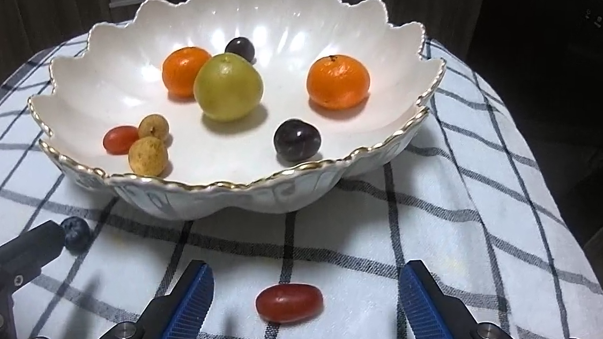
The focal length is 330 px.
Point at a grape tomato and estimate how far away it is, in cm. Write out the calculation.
Location: (289, 302)
Edge pixels: (254, 304), (324, 304)
Span in the image = 324 - 254 = 70 px
Physical span ≈ 3.1 cm
Depth = focal length * physical span / span in the image = 330 * 3.1 / 70 = 14.6 cm
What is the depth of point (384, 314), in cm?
14.4
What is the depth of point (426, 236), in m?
0.173
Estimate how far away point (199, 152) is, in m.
0.209
